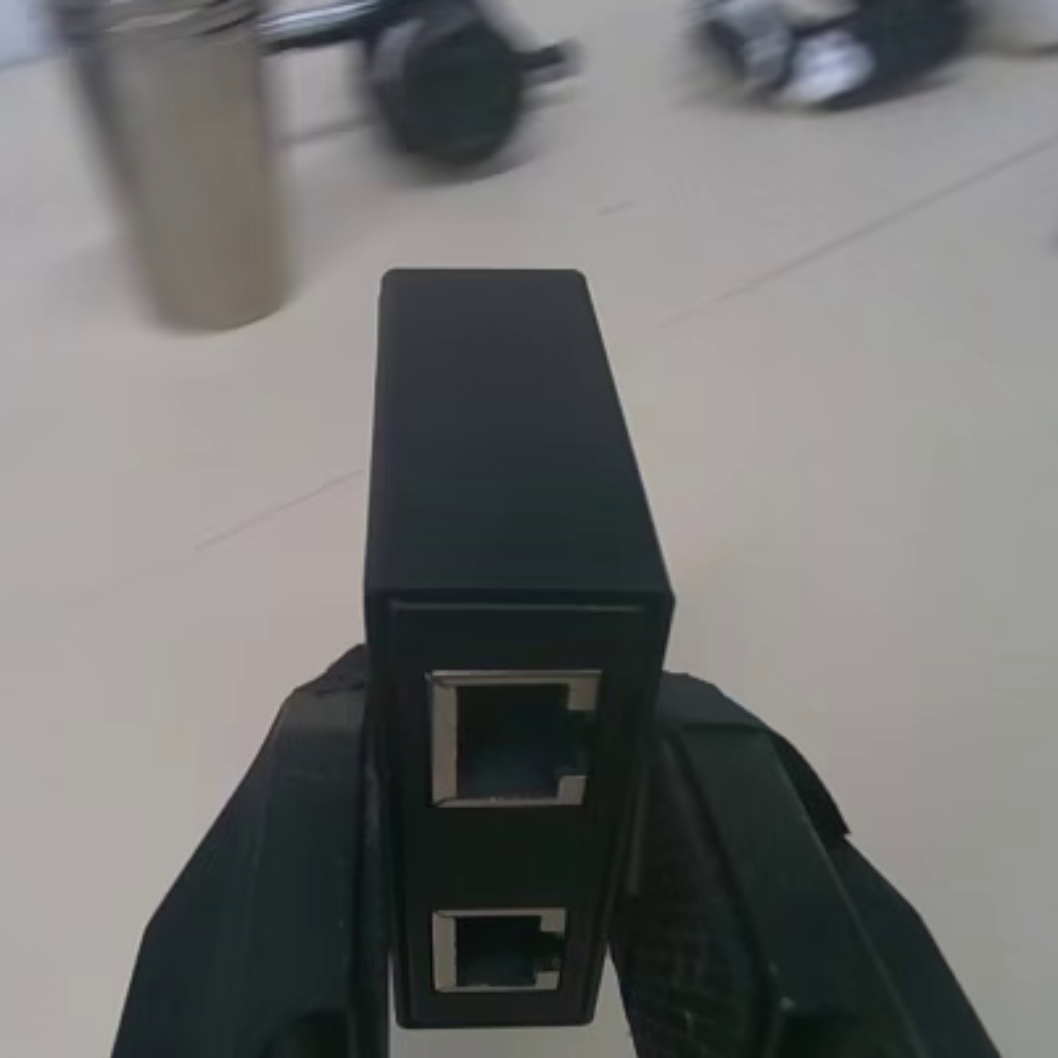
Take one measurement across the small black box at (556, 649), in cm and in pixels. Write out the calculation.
Real span ≈ 2.0 cm
Opposite edges: (368, 649), (666, 649)
Apparent span = 666 - 368 = 298 px
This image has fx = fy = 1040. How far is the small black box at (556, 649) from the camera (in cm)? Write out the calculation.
Distance = focal length · real span / apparent span = 1040 · 2.0 / 298 = 7.0 cm
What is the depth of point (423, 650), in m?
0.07
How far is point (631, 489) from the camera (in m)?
0.08
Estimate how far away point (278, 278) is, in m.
0.32
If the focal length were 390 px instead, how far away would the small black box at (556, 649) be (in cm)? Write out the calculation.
Distance = focal length · real span / apparent span = 390 · 2.0 / 298 = 2.6 cm
